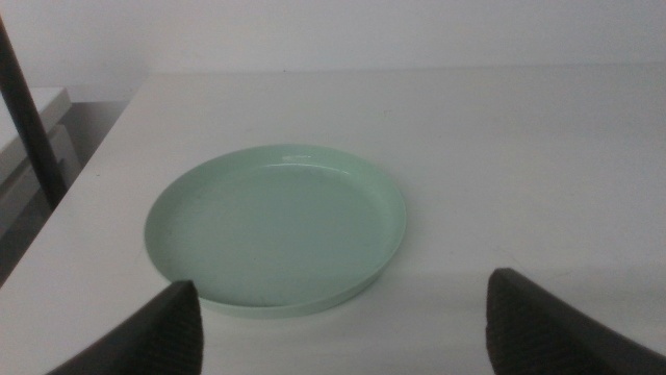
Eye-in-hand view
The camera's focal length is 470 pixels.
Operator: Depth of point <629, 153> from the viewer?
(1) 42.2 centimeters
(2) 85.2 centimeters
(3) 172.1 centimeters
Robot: (1) 42.2 centimeters
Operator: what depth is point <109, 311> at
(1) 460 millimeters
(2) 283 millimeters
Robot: (2) 283 millimeters
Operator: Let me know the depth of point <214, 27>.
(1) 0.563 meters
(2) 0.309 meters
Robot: (1) 0.563 meters
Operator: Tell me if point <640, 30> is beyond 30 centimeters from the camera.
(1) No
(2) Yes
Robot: (2) Yes
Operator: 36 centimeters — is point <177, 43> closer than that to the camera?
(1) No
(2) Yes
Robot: (1) No
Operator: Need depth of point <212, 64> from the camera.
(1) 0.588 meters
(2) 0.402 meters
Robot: (1) 0.588 meters
